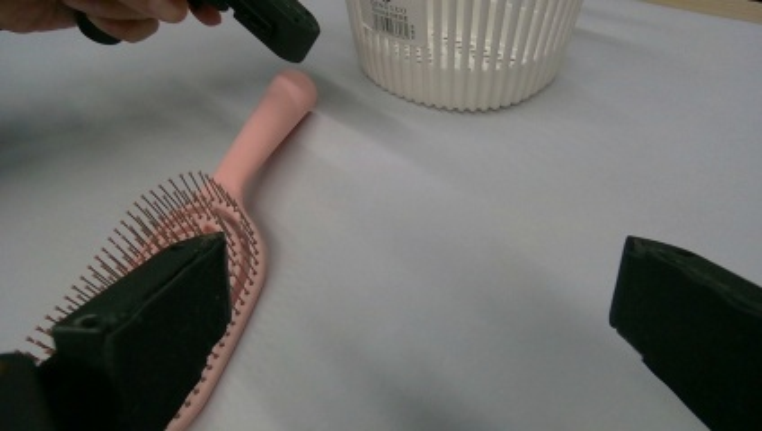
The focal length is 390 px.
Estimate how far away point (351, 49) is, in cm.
31.6
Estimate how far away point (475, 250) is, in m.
0.184
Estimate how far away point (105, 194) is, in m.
0.238
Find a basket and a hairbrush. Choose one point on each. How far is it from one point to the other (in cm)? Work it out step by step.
Basket: at (468, 43), depth ≈ 21.0 cm
Hairbrush: at (227, 211), depth ≈ 19.2 cm
Difference in the image plane ≈ 15.3 cm
Depth difference = 21.0 - 19.2 = 1.8 cm
Straight-line distance = √(difference in the image plane² + depth difference²) = √(15.3² + 1.8²) = 15.4 cm
